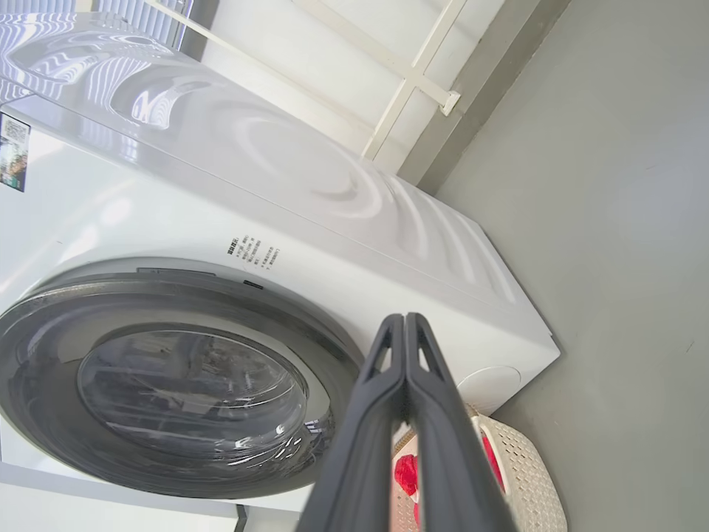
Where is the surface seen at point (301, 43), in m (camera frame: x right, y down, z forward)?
(-0.169, -0.718, 1.248)

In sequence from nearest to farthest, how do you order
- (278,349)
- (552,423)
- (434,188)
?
(278,349) → (552,423) → (434,188)

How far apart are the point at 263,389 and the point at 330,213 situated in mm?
293

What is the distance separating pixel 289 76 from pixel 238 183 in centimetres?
97.4

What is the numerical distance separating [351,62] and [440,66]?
1.095 ft

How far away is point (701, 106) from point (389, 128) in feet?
3.108

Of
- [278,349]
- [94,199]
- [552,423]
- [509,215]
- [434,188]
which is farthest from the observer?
[434,188]

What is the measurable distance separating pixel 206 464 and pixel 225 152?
50.8cm

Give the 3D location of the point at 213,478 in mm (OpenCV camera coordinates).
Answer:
(-246, 370, 624)

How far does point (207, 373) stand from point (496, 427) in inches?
17.22

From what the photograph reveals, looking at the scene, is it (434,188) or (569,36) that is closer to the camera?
(569,36)

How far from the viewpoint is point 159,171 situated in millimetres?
407

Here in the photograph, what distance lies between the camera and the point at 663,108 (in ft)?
1.924

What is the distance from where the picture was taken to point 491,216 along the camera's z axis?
964 millimetres

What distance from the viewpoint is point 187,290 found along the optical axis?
1.339 feet

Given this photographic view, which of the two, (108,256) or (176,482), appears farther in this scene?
(176,482)

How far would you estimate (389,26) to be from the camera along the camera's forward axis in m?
1.233

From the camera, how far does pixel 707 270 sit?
0.422 metres

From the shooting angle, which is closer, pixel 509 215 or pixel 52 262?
pixel 52 262

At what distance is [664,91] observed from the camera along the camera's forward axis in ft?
1.964

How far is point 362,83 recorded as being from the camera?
1304 mm

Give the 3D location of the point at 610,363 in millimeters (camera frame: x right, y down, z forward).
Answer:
(384, 146, 495)

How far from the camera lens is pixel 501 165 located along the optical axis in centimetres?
101.8
